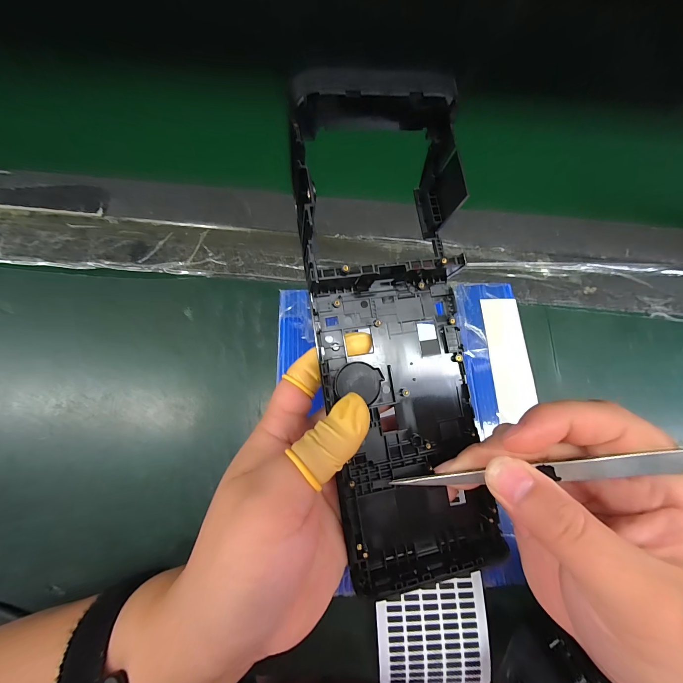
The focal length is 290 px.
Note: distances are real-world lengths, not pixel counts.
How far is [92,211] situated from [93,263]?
0.165ft

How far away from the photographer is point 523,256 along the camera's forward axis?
25.7 cm

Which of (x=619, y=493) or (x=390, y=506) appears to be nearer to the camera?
(x=619, y=493)

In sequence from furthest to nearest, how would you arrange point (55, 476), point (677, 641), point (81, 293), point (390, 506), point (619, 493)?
point (81, 293) > point (55, 476) > point (390, 506) > point (619, 493) > point (677, 641)

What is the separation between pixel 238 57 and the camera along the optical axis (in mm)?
751

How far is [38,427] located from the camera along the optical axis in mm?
198

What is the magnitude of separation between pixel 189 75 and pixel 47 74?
296 millimetres

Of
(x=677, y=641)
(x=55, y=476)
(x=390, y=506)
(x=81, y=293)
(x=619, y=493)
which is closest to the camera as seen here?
(x=677, y=641)

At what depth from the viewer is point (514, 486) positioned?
0.359 ft

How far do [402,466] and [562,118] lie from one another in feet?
2.35

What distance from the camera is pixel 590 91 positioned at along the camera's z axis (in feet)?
1.73

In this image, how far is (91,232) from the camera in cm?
24.4

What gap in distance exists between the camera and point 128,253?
0.788 feet

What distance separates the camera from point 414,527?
0.462 ft

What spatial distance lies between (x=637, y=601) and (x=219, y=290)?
0.27 metres

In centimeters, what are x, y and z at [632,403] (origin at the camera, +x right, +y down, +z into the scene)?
(22.7, 4.8, 22.8)

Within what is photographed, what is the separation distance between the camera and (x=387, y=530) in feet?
0.45

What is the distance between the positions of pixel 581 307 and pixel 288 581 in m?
0.29

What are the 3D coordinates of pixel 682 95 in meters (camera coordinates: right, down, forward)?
(0.524, -0.378, 0.450)

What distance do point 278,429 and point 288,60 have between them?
101.8 cm

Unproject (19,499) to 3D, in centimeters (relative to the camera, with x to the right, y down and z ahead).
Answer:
(-20.5, 10.1, 18.6)

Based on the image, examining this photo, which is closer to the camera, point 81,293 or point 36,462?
point 36,462
